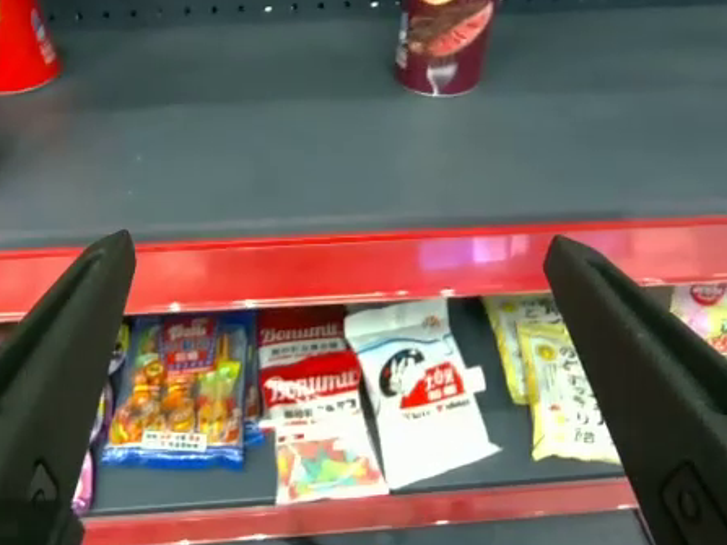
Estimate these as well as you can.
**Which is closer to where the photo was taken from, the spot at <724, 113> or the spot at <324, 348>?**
spot at <724, 113>

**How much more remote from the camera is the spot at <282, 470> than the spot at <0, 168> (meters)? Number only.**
0.286

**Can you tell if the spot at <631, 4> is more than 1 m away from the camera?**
No

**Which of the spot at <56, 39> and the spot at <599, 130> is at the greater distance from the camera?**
spot at <56, 39>

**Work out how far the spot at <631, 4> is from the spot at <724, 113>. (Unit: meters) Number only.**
0.205

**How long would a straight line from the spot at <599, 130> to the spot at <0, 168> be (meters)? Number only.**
0.396

